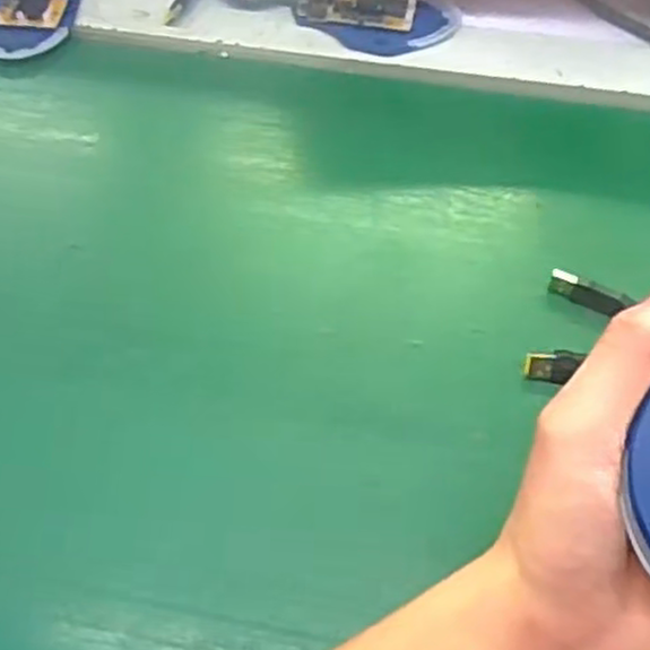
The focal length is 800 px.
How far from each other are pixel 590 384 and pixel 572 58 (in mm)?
370

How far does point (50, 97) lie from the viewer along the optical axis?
0.52m

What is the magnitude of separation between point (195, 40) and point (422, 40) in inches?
6.26

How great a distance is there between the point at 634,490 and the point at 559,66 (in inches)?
14.89

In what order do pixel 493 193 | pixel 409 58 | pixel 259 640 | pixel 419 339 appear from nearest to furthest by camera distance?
1. pixel 259 640
2. pixel 419 339
3. pixel 493 193
4. pixel 409 58

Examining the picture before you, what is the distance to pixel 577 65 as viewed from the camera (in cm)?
54.2

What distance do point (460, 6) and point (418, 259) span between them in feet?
0.76

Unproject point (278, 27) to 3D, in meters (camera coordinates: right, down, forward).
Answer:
(-0.033, -0.211, 0.558)

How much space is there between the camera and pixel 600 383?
0.809 feet

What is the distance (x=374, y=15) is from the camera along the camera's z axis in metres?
0.55

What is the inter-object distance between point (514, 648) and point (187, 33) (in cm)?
46.0

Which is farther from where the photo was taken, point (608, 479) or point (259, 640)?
point (259, 640)

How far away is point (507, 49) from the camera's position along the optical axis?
551 mm

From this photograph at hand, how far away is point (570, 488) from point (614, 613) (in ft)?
0.14

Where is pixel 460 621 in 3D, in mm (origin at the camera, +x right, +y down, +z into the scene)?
(43, 94, 260)

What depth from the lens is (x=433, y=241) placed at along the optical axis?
1.493 ft

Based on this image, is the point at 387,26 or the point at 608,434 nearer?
the point at 608,434

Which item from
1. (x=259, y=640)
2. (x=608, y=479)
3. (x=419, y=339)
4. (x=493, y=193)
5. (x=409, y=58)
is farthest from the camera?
(x=409, y=58)

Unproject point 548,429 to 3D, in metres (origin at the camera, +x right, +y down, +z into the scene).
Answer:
(0.069, 0.032, 0.252)

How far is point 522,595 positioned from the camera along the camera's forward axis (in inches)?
9.94

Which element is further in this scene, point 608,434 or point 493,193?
point 493,193

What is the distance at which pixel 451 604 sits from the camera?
0.26 m

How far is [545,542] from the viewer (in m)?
0.25
